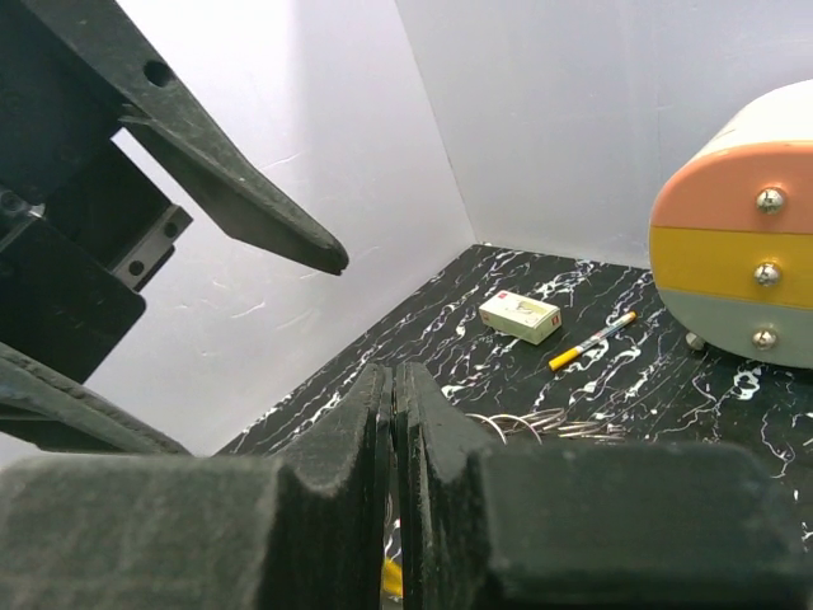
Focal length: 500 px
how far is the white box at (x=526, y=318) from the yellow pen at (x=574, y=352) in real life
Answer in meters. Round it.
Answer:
roughly 0.09 m
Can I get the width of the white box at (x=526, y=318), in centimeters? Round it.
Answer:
roughly 6 cm
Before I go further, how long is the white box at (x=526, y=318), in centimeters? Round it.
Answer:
roughly 11 cm
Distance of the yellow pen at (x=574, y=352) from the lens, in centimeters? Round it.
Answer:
roughly 65 cm
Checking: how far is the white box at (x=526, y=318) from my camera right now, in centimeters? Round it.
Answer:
roughly 70 cm
